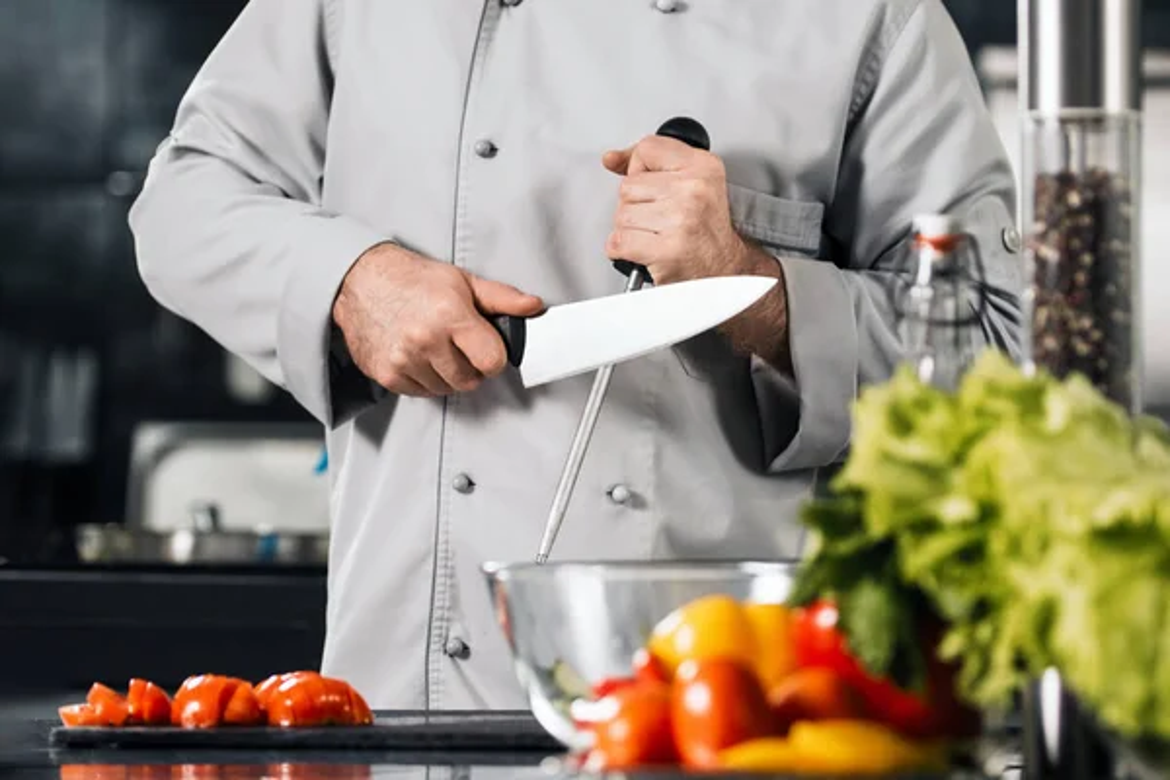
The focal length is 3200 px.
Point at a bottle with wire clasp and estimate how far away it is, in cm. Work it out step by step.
Pixel: (942, 303)
Opposite edges: (942, 215), (942, 389)
Span in pixels = 389 - 215 = 174 px
True span ≈ 11.0 cm
Distance = focal length · true span / span in pixels = 3200 · 11.0 / 174 = 202.3 cm
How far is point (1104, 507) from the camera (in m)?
1.71
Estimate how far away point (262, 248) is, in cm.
291.1
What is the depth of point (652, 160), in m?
2.76
